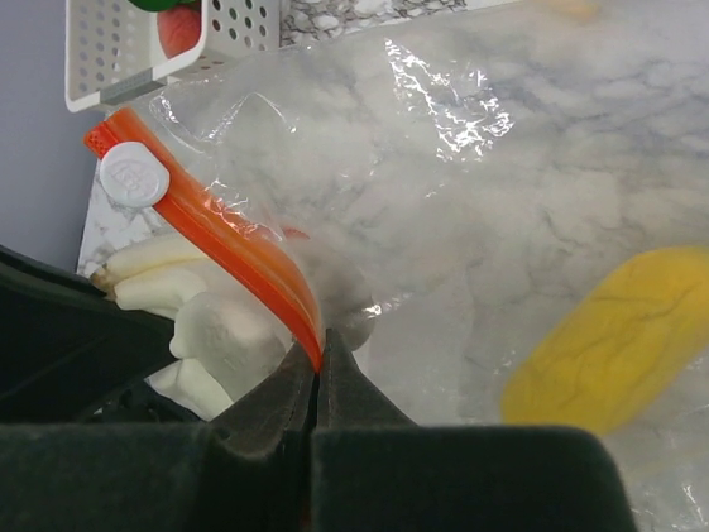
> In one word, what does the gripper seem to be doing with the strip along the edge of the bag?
Zipping
> What is the distance between the camera and the spot at pixel (x=322, y=420), in millimetres? No need to be exact. Digits only.
81
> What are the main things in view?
Clear bag, basket, yellow object, gripper, white-gloved hand or robot hand
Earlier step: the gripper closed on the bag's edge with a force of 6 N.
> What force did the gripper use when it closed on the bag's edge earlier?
It closed on the bag's edge with a force of 6 N.
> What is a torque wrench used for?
It is used to tighten a bolt or nut to a set amount of torque.
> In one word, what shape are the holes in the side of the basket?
Round
> Which is closer to where the photo was taken from, the zip-top bag at (x=506, y=159) or the orange-red zipper at (x=226, y=234)?
orange-red zipper
